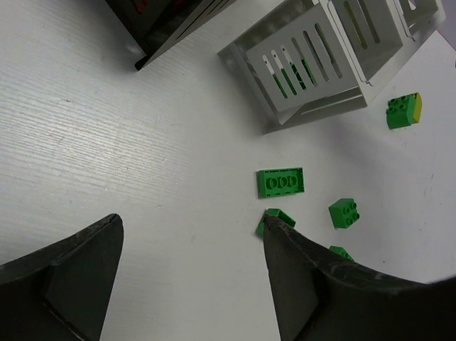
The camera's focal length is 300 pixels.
If this photo were flipped horizontally, which side would the small green brick located at (345, 215) be on, right or left?
Left
Would a gripper entering from the right border of the photo reach the white rack located at (318, 58) sooner than one entering from the left border?
Yes
